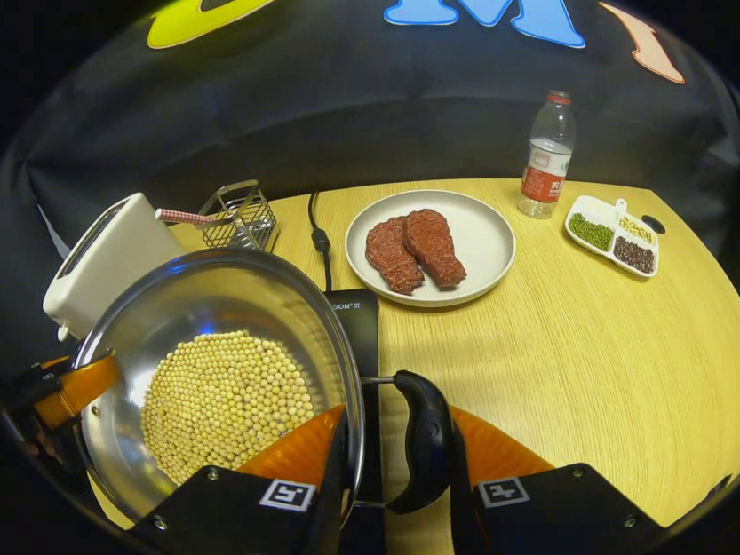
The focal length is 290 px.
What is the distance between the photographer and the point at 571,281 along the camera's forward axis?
288mm

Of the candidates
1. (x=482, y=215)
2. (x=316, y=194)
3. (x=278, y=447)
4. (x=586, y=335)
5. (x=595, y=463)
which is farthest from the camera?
(x=316, y=194)

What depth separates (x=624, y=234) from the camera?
0.301 metres

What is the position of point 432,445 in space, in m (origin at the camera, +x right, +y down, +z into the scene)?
(0.024, 0.075, 0.093)

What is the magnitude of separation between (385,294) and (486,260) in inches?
5.39

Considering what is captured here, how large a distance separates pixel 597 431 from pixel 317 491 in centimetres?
26.7

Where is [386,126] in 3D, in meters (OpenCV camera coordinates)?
(0.023, -0.283, 0.410)

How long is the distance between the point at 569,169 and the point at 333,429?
2.005 ft

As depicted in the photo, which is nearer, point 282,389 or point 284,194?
point 282,389

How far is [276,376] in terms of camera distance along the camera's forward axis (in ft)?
0.629

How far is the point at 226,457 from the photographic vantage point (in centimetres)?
14.5

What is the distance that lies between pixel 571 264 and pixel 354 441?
354mm

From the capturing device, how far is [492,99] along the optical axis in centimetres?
35.1

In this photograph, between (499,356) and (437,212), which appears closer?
(499,356)

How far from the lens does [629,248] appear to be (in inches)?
11.19

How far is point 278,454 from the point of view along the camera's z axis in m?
0.084

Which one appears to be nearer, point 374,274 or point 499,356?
point 499,356

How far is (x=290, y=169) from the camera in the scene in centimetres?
46.5

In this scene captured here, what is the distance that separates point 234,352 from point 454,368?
19.9cm

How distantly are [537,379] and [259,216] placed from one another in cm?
44.4

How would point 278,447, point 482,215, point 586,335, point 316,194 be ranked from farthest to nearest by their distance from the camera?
point 316,194 → point 482,215 → point 586,335 → point 278,447

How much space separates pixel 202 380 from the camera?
192mm

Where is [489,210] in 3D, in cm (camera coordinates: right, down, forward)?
(16.1, -10.6, 35.8)
